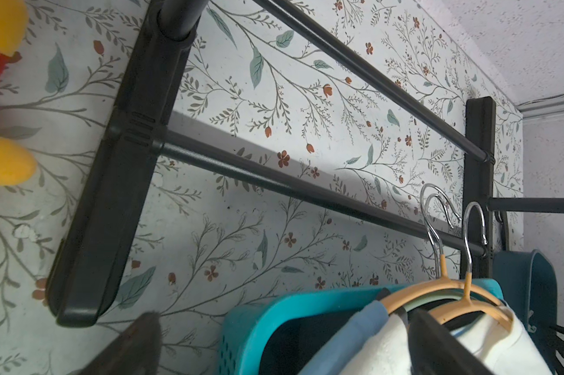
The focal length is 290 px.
Q: fingertips to the teal basket at [238, 362], forward component along the gripper's axis only in inches? Tell me briefly.
A: Something like 1.1in.
Q: If I wanted my jaws lined up with the teal basket at [238, 362], how far would I slide sideways in inches? Tell me briefly.
A: 1.1in left.
Q: Determine, in the wrist camera frame, whether the TCP must shift up or down to point straight at the teal basket at [238, 362]. Tell me briefly.
A: Camera frame says down.
